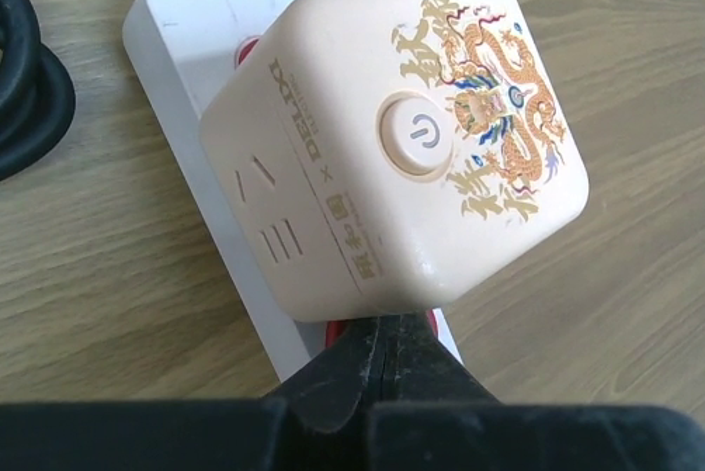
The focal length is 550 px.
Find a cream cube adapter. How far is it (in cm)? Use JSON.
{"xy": [389, 146], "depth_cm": 8.1}
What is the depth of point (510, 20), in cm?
10.0
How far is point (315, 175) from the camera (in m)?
0.087
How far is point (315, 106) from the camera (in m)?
0.080
